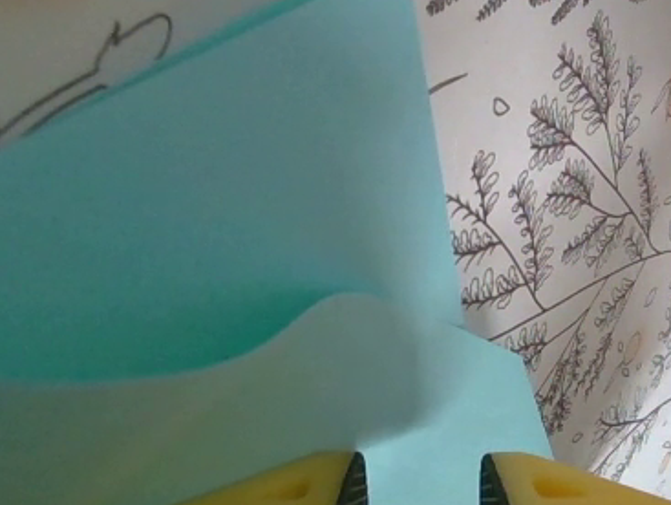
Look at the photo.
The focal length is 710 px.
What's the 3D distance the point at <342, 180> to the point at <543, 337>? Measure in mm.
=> 70
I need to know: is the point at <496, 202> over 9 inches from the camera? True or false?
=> false
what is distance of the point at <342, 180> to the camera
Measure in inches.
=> 3.2
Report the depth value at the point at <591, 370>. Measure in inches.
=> 6.2
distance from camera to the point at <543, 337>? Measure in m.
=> 0.134
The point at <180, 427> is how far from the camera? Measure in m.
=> 0.074
